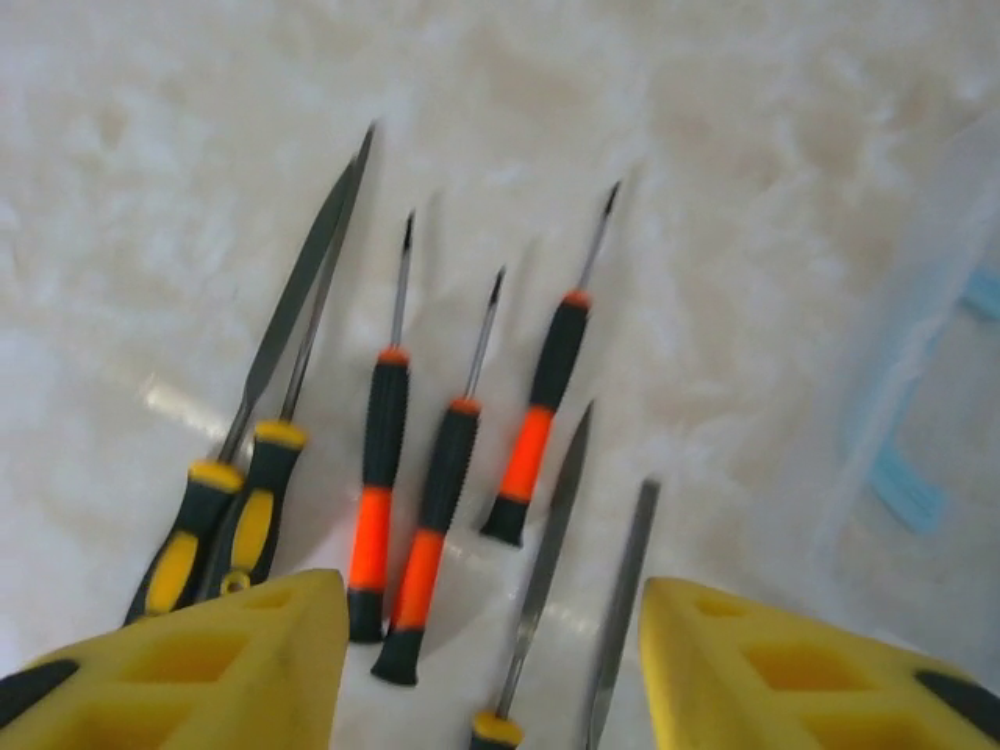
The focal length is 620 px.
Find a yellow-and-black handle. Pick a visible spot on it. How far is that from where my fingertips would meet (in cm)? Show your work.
Where the fingertips would meet: at (494, 604), depth ≈ 9.4 cm
Yellow-and-black handle: at (175, 574), depth ≈ 17.6 cm
Ahead = object depth − fingertip depth = 17.6 − 9.4 = 8.2 cm
Right of the fingertips ≈ -9.2 cm
Down from the fingertips ≈ 2.2 cm
Distance = √(ahead² + right² + down²) = √(8.2² + (-9.2)² + 2.2²) = 12.5 cm
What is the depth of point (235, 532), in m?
0.18
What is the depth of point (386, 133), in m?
0.22
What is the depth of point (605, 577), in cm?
22.8
